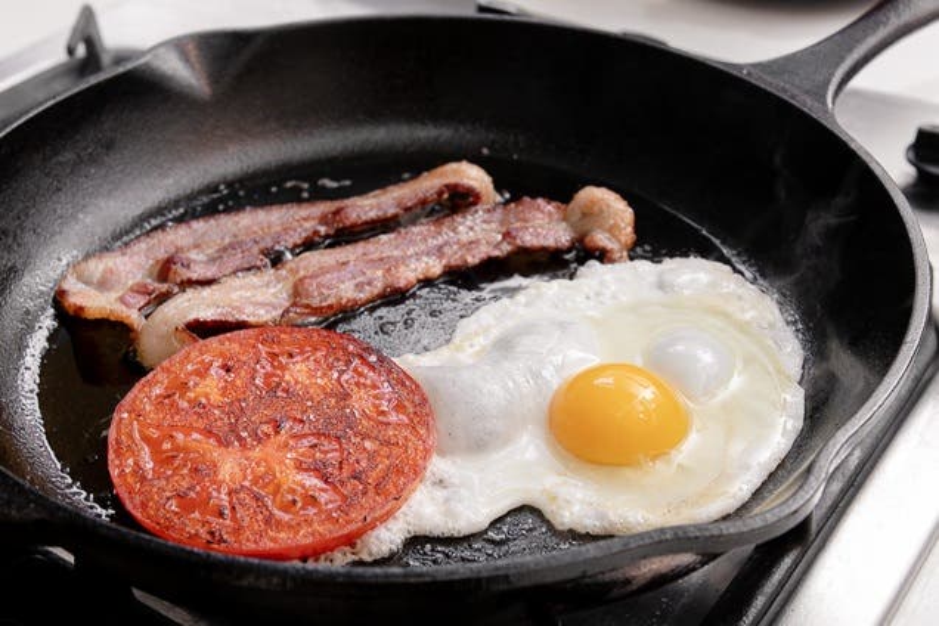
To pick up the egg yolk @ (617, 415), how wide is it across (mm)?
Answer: roughly 37 mm
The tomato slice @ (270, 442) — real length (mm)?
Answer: around 86 mm
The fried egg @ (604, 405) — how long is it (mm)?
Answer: Approximately 142 mm.
